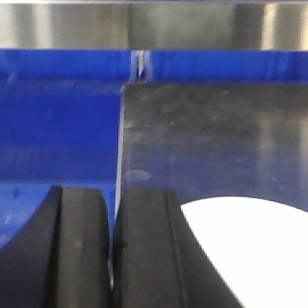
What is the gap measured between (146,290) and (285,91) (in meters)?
0.525

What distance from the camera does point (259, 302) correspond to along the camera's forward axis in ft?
1.081

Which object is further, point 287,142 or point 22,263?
point 287,142

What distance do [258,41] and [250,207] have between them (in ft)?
0.700

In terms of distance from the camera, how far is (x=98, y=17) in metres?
0.504

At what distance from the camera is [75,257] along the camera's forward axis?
0.091m

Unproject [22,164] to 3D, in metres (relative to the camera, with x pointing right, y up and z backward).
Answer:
(-0.305, -0.025, -1.091)

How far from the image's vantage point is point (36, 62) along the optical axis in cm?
118.0

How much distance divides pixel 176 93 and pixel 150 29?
0.090 m

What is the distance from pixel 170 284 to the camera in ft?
0.270

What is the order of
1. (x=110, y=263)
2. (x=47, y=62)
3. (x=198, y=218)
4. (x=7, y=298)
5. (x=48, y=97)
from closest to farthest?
1. (x=7, y=298)
2. (x=110, y=263)
3. (x=198, y=218)
4. (x=48, y=97)
5. (x=47, y=62)

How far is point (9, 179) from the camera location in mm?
1043

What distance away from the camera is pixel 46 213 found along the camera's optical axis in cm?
10.1

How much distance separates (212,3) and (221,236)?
0.823 feet

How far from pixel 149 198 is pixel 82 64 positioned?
1110mm

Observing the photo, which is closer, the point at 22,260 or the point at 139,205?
the point at 22,260

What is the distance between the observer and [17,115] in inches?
42.99

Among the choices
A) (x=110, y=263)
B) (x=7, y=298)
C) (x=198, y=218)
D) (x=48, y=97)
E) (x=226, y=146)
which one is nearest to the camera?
(x=7, y=298)

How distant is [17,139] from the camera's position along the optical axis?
1128mm

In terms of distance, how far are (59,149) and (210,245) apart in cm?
80.8

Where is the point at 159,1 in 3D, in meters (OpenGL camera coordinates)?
(0.006, 0.162, -0.499)

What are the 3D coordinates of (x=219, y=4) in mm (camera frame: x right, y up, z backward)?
(69, 157, -502)

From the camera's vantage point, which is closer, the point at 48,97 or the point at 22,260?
the point at 22,260
